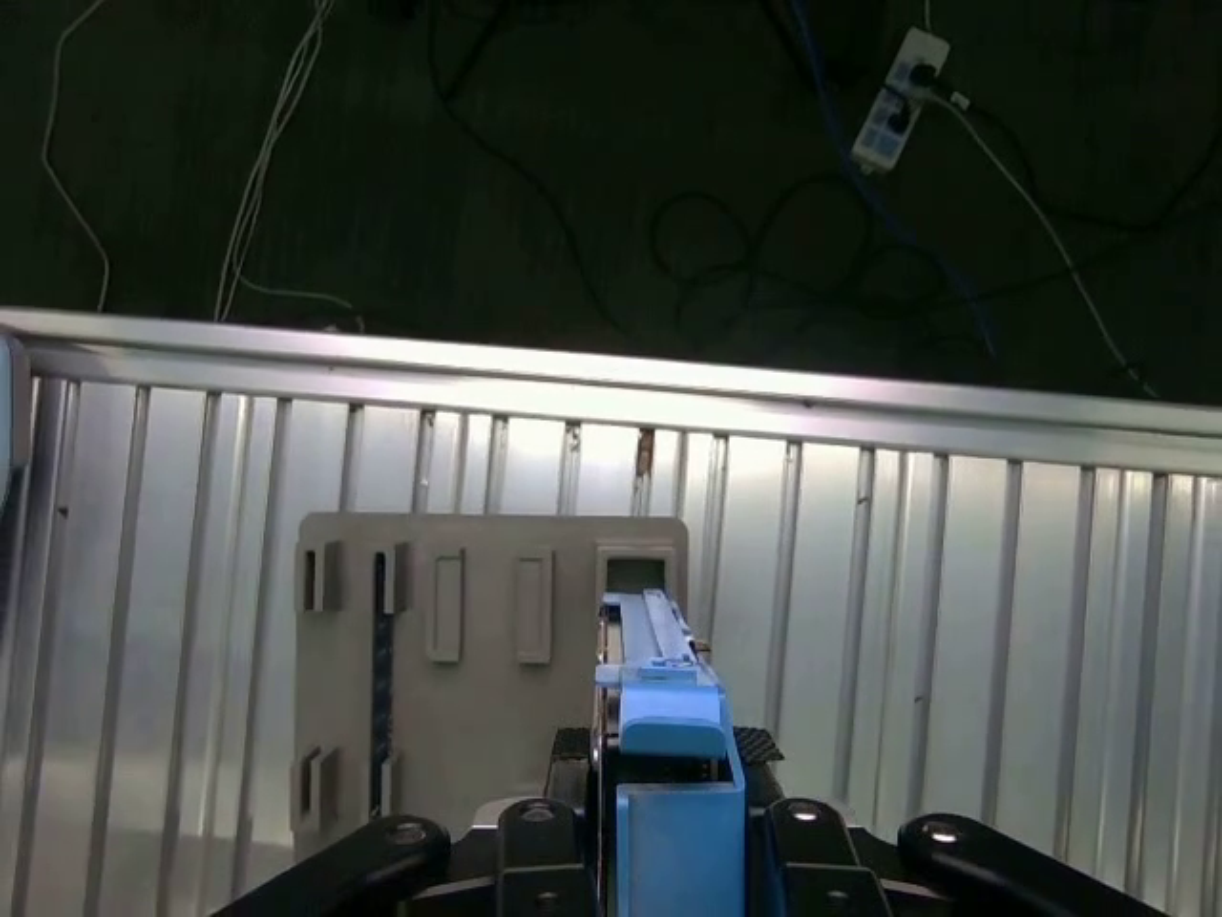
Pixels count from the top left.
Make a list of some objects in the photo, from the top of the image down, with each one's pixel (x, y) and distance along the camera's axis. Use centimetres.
- black cable: [783, 35], 125.7 cm
- black cable: [461, 75], 127.5 cm
- white power strip: [881, 142], 123.5 cm
- black cable: [1186, 184], 124.9 cm
- black cable: [1108, 253], 124.5 cm
- blue cable: [961, 285], 124.6 cm
- black cable: [760, 291], 125.2 cm
- gray plastic plate: [440, 660], 39.1 cm

